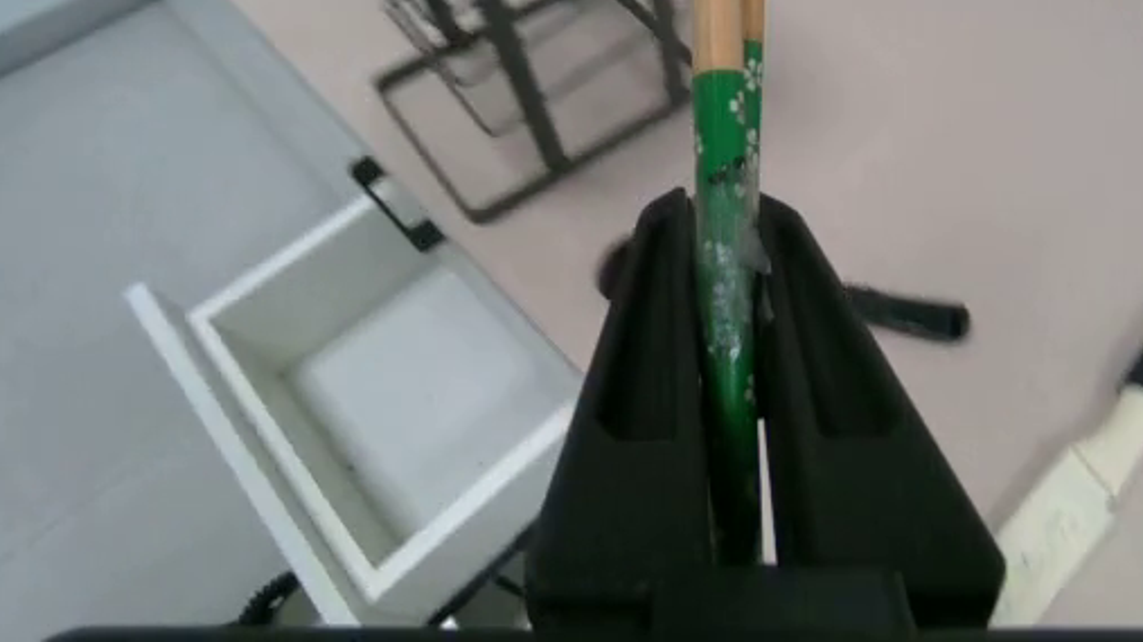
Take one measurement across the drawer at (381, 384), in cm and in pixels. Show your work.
Physical size ≈ 34.1 cm
Opposite edges: (293, 243), (491, 561)
Size in pixels = √((491 - 293)² + (561 - 243)²) = 375 px
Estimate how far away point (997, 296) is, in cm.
33.4
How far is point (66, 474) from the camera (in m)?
1.119
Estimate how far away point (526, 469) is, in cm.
57.6
